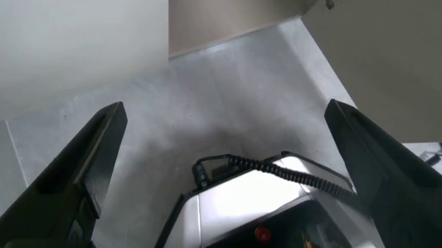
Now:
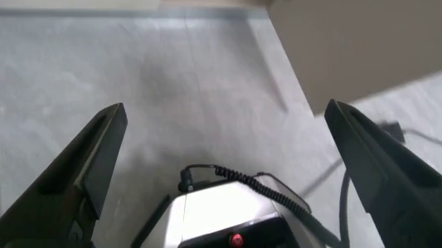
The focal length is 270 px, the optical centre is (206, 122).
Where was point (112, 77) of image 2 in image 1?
[138, 142]
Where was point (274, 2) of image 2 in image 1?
[311, 10]
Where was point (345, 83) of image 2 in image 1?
[429, 120]
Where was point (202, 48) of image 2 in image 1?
[230, 78]
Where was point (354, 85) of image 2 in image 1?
out of view
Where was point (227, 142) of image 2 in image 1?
hidden
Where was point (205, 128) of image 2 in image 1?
hidden
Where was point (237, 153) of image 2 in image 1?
hidden
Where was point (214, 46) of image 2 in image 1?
[243, 71]
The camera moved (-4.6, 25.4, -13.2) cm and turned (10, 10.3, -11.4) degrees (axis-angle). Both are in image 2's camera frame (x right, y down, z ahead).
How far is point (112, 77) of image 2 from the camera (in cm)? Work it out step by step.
In image 1: (138, 142)
Lens distortion: small
Corrected for the turn = (138, 142) rotated by (-10, -10.3, 11.4) degrees = (73, 173)
Parallax in y = 173 − 77 = 96 px
Pixels from centre = 173 − 122 = 51 px
Depth = (focal length × move down − pixels from centre × move ahead) / parallax = (270 × 25.4 − 51 × (-13.2)) / 96 = (6858 − (-673.2)) / 96 = 7531.2 / 96 = 78.5 cm
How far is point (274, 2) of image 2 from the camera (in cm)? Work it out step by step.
In image 1: (311, 10)
Lens distortion: small
Corrected for the turn = (311, 10) rotated by (-10, -10.3, 11.4) degrees = (268, 82)
Parallax in y = 82 − 2 = 80 px
Pixels from centre = 82 − 122 = -40 px
Depth = (focal length × move down − pixels from centre × move ahead) / parallax = (270 × 25.4 − (-40) × (-13.2)) / 80 = (6858 − 528) / 80 = 6330 / 80 = 79.1 cm
